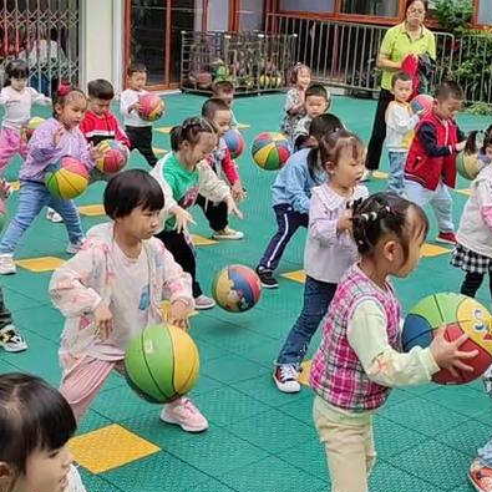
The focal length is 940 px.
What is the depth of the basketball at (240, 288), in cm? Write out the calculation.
Opposite edges: (212, 288), (262, 288)
Physical size ≈ 28.8 cm
Apparent size = 262 - 212 = 50 px
Distance = focal length * physical size / apparent size = 940 * 28.8 / 50 = 541.4 cm
